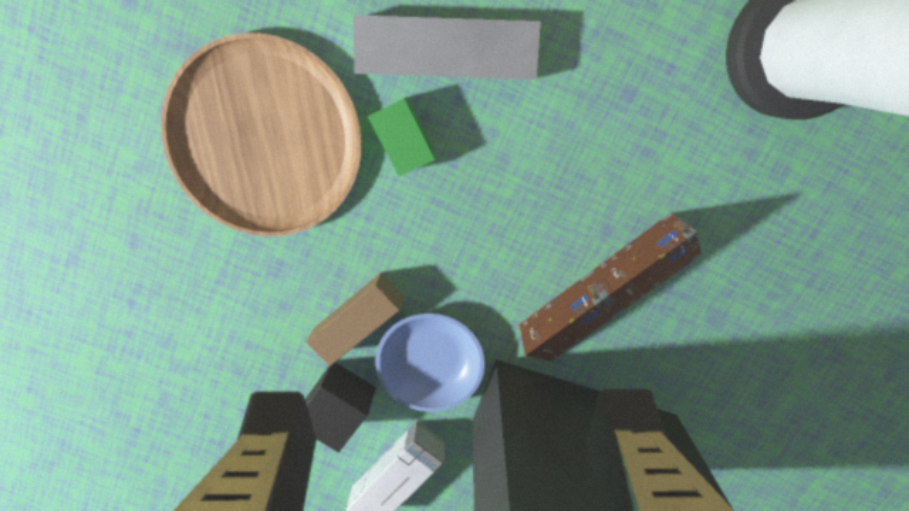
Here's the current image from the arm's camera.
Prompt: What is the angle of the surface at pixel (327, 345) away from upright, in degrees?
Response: 90°

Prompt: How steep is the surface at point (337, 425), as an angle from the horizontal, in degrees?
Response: 0°

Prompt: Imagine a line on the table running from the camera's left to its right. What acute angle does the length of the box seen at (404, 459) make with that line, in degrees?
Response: 49°

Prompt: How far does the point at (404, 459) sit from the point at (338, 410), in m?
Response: 0.068 meters

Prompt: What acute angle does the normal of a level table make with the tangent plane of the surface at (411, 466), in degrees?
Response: 90°

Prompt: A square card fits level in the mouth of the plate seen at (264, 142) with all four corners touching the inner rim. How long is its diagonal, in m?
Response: 0.130 meters

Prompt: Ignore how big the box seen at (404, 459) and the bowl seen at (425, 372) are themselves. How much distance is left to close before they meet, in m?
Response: 0.020 meters

